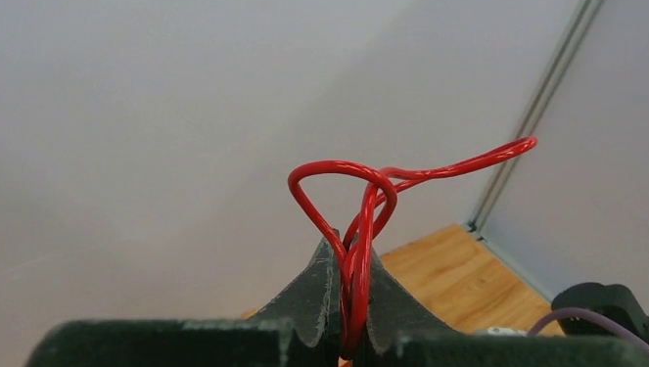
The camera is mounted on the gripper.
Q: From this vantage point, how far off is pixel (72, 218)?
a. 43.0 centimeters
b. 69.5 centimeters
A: a. 43.0 centimeters
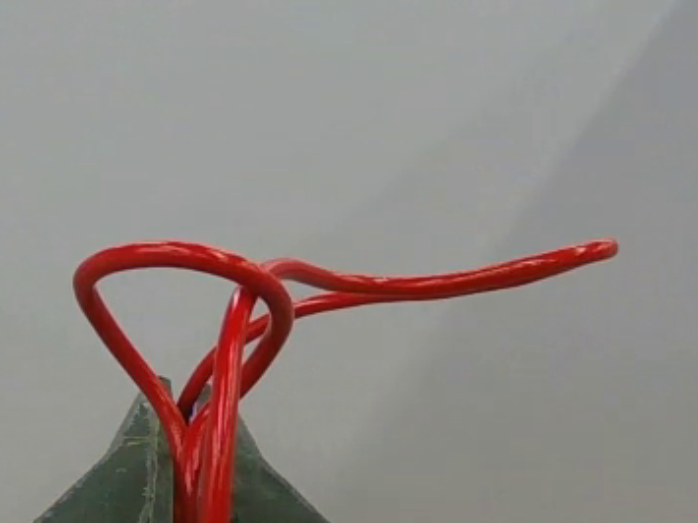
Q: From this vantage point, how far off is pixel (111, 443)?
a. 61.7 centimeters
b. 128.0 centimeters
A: a. 61.7 centimeters
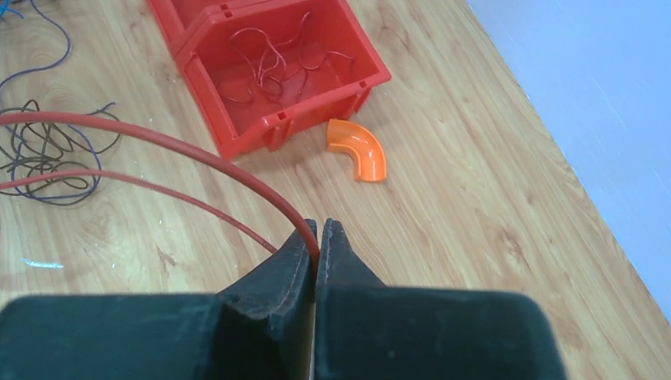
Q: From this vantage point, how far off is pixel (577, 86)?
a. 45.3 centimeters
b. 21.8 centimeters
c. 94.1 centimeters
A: a. 45.3 centimeters
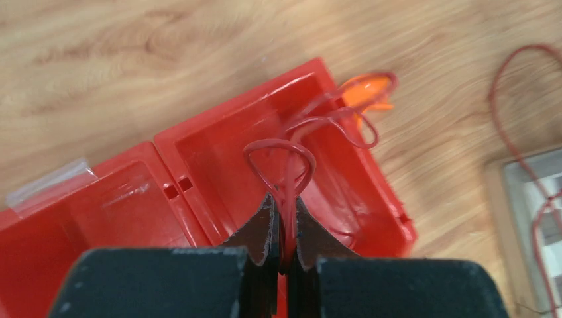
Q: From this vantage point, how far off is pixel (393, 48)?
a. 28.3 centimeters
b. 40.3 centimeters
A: a. 28.3 centimeters
